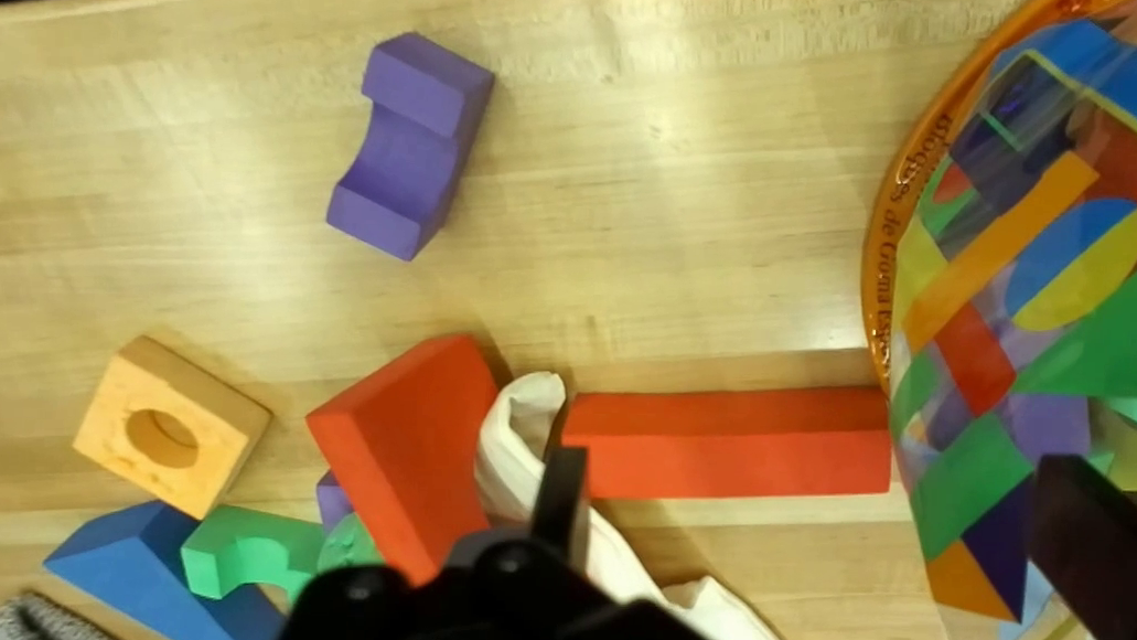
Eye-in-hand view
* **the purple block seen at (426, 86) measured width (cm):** 4.1
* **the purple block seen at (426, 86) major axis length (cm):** 8.1
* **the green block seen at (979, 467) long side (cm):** 3.3
